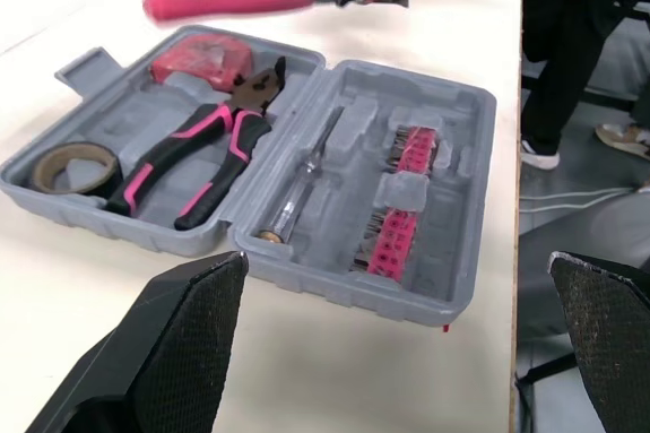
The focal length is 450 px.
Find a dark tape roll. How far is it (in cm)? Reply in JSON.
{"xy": [52, 164], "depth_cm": 24.2}
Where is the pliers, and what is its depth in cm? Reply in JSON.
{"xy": [237, 117], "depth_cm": 27.7}
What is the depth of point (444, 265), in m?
0.23
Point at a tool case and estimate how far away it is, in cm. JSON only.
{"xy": [127, 111], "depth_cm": 28.2}
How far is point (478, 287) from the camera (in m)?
0.23
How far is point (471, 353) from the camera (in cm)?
20.3
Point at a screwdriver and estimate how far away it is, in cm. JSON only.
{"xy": [278, 230], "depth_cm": 22.6}
